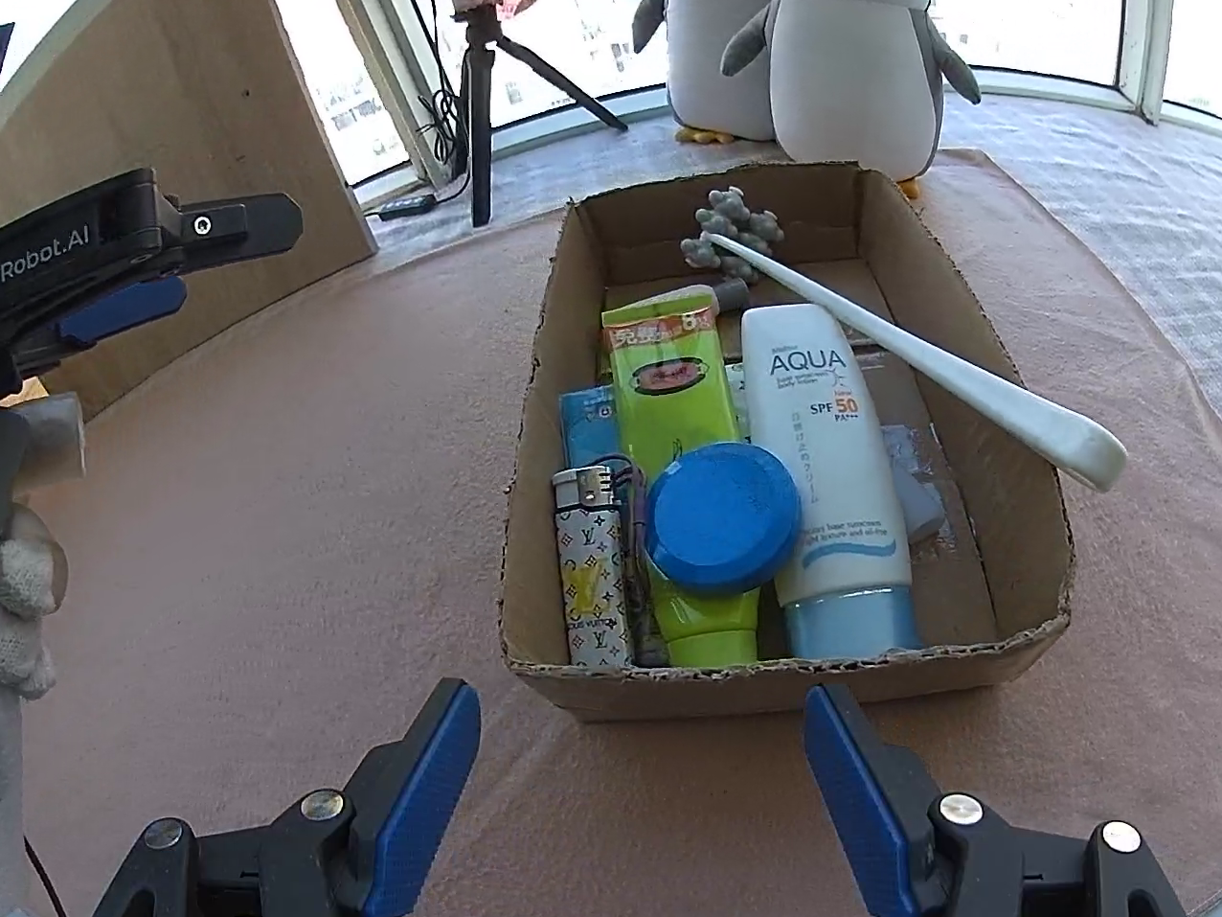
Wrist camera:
Query: the round blue lid how wide
Round it.
Result: That'd be about 5 cm.
Query: Is the round blue lid farther from the camera than the green tube, or is it the other way around?
Result: It's the green tube.
Query: Which is farther from the spot the photo was taken from, the long white massager or the white bottle at (846, 585)?
Result: The white bottle is more distant.
Query: Quick one: depth of the cardboard box? Round it.
Result: 19 cm, roughly.
